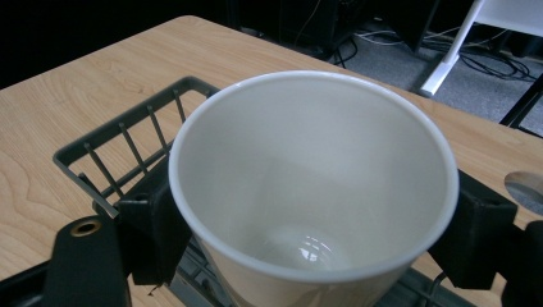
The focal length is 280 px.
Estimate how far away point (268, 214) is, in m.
0.126
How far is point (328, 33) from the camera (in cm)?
145.9
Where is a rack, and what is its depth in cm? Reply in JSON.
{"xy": [132, 146], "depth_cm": 16.7}
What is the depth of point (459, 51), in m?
1.641
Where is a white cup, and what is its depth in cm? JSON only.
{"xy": [314, 186], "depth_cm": 11.5}
